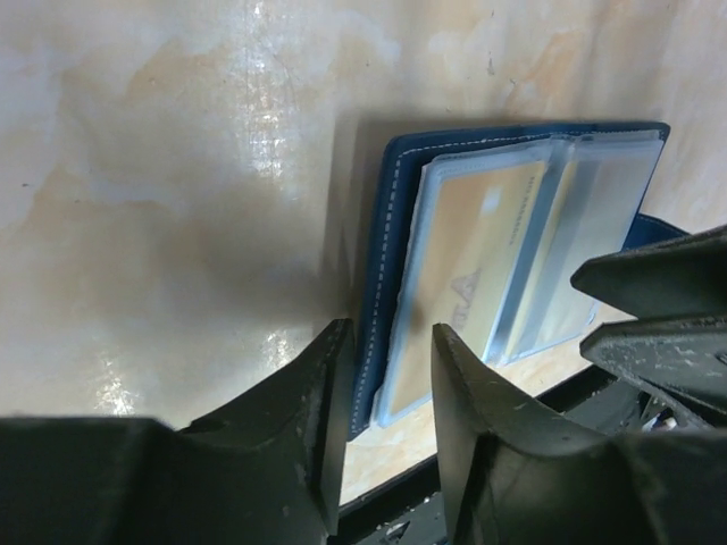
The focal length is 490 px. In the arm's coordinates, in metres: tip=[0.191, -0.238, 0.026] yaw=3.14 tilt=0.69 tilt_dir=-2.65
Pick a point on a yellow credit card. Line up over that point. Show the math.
Yellow credit card: pixel (473, 261)
Spot straight below the gripper: (381, 329)
Gap right in the picture ≈ 0.036 m
Gap up in the picture ≈ 0.013 m
Picture right, in the arm's axes = (cos(yaw), sin(yaw)) = (cos(3.14), sin(3.14)) = (-1.000, 0.002)
Picture up, in the arm's axes = (-sin(yaw), cos(yaw)) = (-0.002, -1.000)
Move = gap right × picture right + gap up × picture up = 0.036 × (-1.000, 0.002) + 0.013 × (-0.002, -1.000) = (-0.036, -0.013) m
Target = tip + move = (0.191, -0.238) + (-0.036, -0.013) = (0.155, -0.251) m
Length of the move = √((-0.036)² + (-0.013)²) = 0.038 m
Lined up already (within 0.02 m)? 0.038 ≥ 0.02, so no
